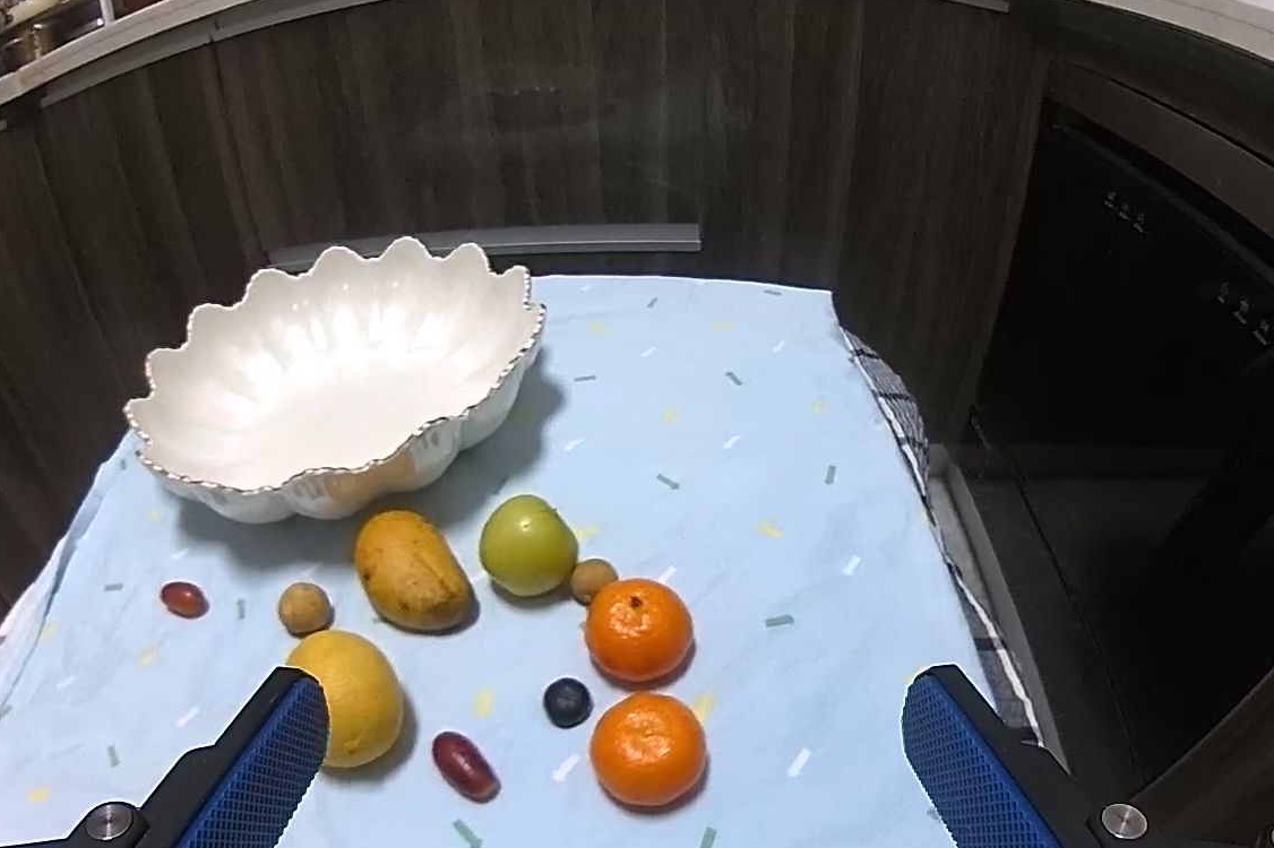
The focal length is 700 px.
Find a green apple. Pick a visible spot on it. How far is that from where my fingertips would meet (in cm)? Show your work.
Where the fingertips would meet: pixel (620, 661), depth ≈ 12.9 cm
Green apple: pixel (528, 546), depth ≈ 32.0 cm
Forward = object depth - fingertip depth = 32.0 - 12.9 = 19.1 cm
Right of the fingertips ≈ -4.1 cm
Down from the fingertips ≈ -0.1 cm
Straight-line distance = √(forward² + right² + down²) = √(19.1² + (-4.1)² + (-0.1)²) = 19.5 cm
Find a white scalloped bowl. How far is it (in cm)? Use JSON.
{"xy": [334, 380], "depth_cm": 49.2}
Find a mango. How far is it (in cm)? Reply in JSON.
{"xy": [413, 572], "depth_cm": 32.0}
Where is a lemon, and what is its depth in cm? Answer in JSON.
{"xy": [351, 699], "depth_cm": 24.8}
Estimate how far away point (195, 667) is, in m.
0.305
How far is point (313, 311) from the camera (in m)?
0.510
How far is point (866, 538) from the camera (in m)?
0.350
